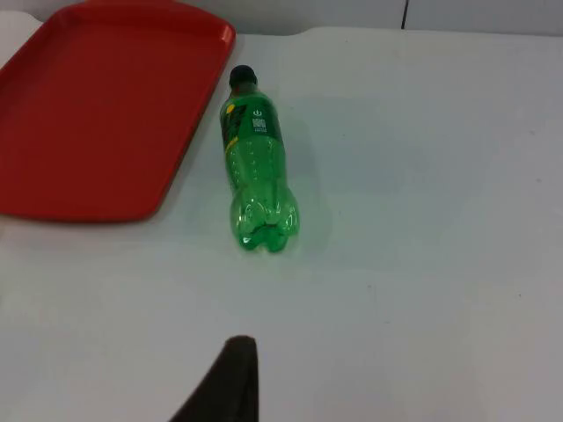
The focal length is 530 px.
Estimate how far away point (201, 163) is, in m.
0.565
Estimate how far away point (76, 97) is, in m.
0.633
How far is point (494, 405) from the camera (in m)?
0.394
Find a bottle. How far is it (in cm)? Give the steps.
Position in the image: (265, 214)
Endpoints: (226, 161), (284, 155)
Size in the image = √((284 - 226)² + (161 - 155)²) = 58 px
Real size ≈ 5.5 cm
Distance = focal length · real size / size in the image = 530 · 5.5 / 58 = 50.3 cm
